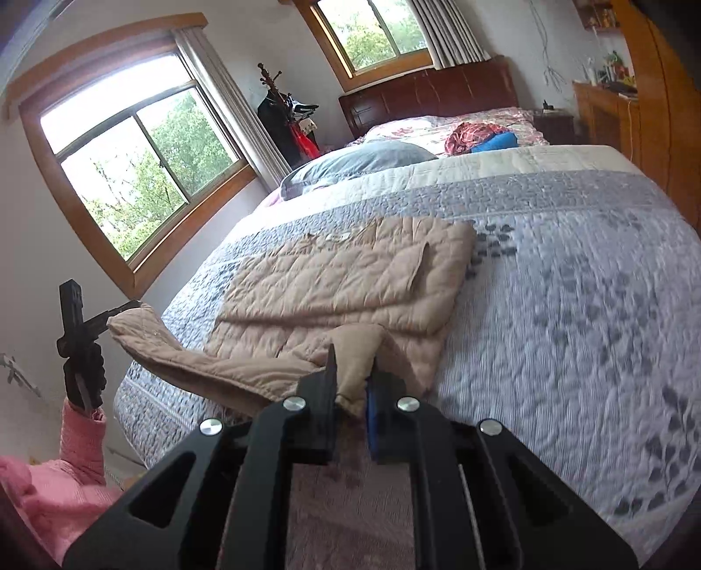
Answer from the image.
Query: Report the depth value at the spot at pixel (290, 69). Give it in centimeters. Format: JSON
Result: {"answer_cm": 218.1}
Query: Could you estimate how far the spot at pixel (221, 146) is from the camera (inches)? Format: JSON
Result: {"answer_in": 75.4}
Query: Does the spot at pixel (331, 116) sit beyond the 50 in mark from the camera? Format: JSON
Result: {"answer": true}
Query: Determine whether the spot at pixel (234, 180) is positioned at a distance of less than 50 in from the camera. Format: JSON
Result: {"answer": false}
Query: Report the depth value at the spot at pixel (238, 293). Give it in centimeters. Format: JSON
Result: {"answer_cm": 56.0}
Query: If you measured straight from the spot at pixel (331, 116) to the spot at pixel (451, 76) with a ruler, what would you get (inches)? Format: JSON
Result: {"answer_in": 53.6}
